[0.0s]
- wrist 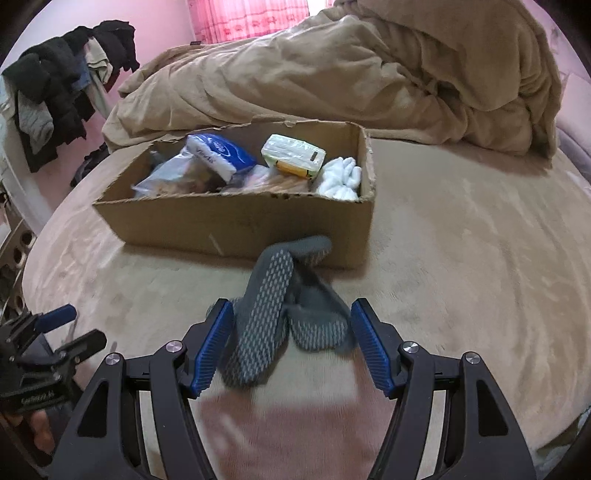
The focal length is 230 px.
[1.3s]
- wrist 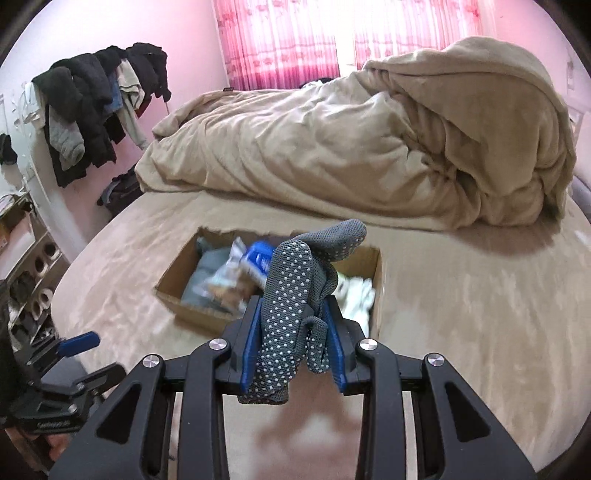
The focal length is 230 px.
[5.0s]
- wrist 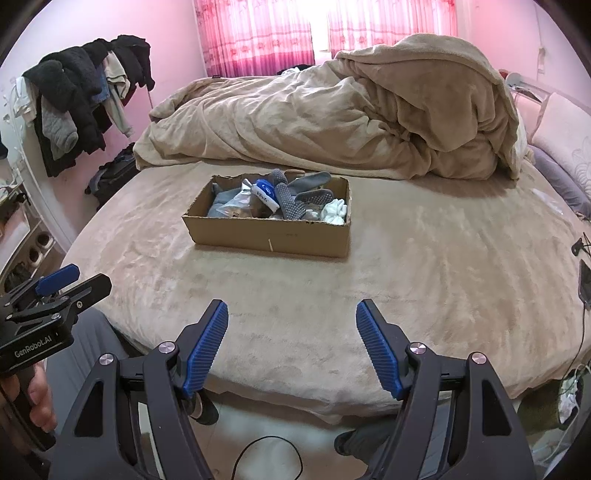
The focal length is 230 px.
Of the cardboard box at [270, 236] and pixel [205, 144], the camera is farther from pixel [205, 144].
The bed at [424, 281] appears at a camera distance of 289 mm.
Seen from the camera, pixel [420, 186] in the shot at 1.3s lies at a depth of 345 mm.
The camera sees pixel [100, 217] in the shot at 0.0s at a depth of 267 mm.
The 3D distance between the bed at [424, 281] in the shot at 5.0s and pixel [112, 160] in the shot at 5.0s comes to 1950 mm.
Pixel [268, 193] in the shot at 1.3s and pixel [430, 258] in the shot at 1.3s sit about 328 mm from each other.
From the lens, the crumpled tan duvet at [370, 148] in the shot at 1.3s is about 330 mm away.
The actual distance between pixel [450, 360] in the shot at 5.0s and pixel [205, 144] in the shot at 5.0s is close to 694 mm.
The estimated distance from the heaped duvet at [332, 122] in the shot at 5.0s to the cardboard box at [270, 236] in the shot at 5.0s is 302 mm.
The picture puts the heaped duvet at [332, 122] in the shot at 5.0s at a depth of 441 mm.
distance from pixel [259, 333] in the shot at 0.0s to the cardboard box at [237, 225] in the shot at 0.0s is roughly 69 mm
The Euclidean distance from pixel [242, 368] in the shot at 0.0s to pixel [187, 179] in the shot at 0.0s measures 157 mm.
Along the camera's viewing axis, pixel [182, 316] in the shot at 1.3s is 262 mm out.
